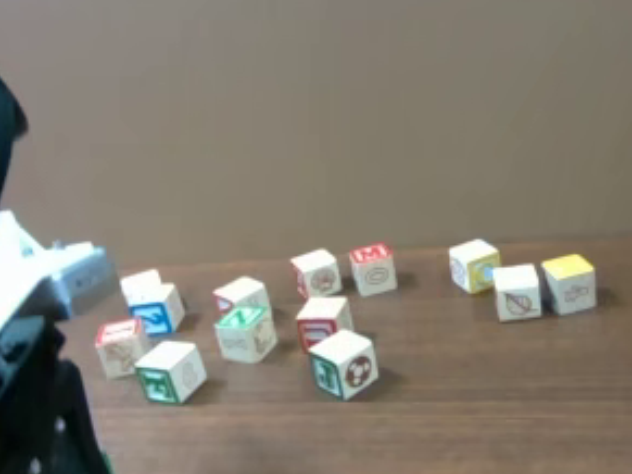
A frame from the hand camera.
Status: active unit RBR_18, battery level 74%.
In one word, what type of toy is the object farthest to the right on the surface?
Block
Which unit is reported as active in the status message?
The active unit is reported as RBR_18.
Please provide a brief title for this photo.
Toy Blocks on a Wooden Surface
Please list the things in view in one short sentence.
The photo shows a number of white toy blocks with coloured letters and pictures, a brown wooden surface, a plain wall, and part of a gripper at the left edge.
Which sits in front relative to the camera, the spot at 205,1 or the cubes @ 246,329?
cubes @ 246,329
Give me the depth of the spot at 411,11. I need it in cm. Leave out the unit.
56.3
